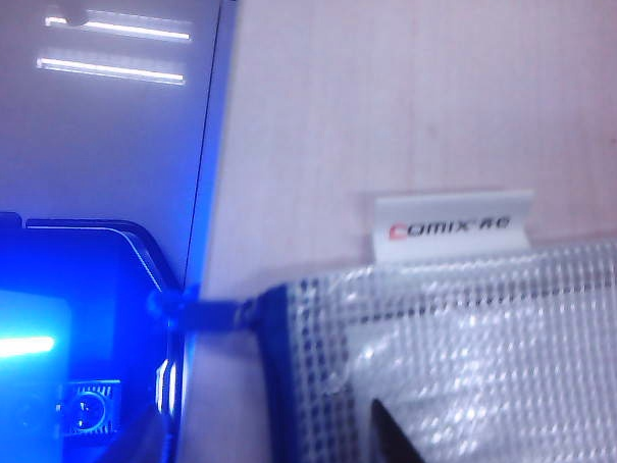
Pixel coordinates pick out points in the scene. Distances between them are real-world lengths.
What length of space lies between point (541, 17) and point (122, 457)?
14.8 cm

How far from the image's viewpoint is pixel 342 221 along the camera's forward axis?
11.7 centimetres

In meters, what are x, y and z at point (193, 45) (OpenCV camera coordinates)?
(-0.211, -0.341, 0.854)

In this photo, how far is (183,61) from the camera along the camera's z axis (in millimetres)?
844

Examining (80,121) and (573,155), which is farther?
(80,121)

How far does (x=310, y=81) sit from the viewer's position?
123 millimetres

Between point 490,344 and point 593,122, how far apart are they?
6.8cm

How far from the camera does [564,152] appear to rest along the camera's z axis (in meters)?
0.12

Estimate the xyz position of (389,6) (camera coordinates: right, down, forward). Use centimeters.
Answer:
(2.2, -6.2, 12.8)

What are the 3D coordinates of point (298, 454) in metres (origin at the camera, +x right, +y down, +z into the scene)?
(-0.002, 0.049, 0.104)

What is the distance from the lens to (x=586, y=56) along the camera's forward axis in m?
0.13

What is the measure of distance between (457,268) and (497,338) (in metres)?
0.02

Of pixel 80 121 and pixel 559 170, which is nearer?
pixel 559 170

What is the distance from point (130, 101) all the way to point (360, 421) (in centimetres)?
81.1

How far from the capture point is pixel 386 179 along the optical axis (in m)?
0.12

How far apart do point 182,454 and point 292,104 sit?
88mm

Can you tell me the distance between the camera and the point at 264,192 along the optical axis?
0.384ft

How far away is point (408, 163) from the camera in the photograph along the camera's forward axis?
4.78 inches

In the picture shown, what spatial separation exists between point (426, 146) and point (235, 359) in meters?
0.07

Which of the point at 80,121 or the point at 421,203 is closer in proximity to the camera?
the point at 421,203

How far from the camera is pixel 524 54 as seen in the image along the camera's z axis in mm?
129
